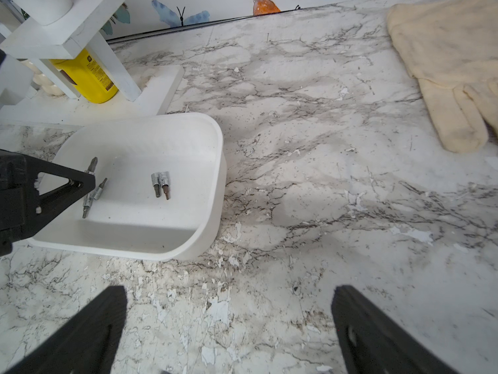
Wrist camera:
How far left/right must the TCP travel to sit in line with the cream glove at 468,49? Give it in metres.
Right: 0.295 m.

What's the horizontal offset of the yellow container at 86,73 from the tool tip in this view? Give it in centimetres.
Left: 22.8 cm.

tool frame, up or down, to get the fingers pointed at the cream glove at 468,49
Up.

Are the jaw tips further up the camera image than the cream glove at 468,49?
No.

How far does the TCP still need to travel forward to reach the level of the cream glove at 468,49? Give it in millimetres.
Approx. 244 mm.

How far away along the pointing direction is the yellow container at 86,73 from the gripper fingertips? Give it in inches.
Approx. 13.0 in.

